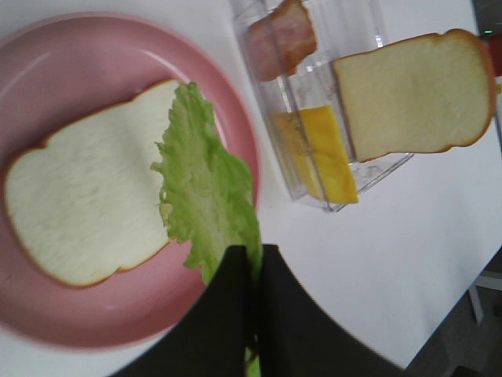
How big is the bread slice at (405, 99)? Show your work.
True span ≈ 13.3 cm
Edges: (345, 113), (493, 79)
Apparent span = √((493 - 345)² + (113 - 79)²) = 152 px
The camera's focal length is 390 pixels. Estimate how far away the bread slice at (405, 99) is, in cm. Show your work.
Depth = focal length × true span / apparent span = 390 × 13.3 / 152 = 34.1 cm
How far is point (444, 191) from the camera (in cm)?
52.1
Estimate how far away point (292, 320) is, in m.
0.077
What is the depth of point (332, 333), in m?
0.072
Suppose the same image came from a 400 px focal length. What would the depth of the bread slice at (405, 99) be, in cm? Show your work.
Depth = focal length × true span / apparent span = 400 × 13.3 / 152 = 35.0 cm
